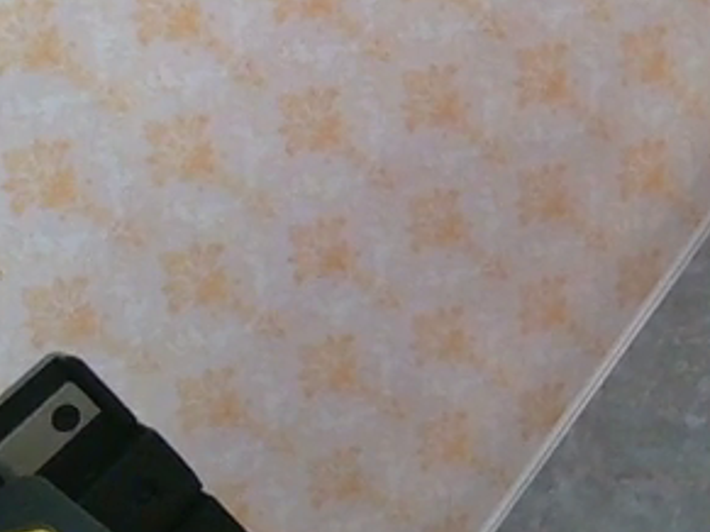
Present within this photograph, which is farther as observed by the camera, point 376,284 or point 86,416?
point 376,284

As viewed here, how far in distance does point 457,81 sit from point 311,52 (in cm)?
11.4

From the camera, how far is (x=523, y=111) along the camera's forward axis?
75.7cm

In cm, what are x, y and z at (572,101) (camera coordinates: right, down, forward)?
(17.7, -13.3, 76.5)

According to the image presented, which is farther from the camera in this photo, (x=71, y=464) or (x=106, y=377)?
(x=106, y=377)

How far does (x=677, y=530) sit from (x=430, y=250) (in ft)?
0.975

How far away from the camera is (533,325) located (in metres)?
0.797

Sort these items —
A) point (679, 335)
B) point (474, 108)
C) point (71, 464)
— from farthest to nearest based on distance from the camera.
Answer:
point (474, 108) > point (679, 335) > point (71, 464)

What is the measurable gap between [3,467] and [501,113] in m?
0.604

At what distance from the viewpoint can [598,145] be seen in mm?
778

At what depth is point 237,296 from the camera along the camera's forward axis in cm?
72.9

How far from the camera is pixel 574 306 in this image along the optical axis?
802 millimetres

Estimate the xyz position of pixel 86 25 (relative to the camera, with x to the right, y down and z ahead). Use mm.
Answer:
(-174, -158, 667)

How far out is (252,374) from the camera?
745 mm

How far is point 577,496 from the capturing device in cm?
66.8

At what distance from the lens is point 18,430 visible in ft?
0.677

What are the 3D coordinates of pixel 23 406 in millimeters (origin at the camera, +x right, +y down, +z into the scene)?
(-69, 30, 209)

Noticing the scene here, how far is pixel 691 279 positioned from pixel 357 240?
258 millimetres

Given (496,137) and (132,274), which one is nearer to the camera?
(132,274)

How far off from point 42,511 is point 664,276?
25.63 inches

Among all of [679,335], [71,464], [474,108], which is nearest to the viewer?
[71,464]

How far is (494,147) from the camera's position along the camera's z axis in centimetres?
75.6

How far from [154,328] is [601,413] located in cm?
33.6
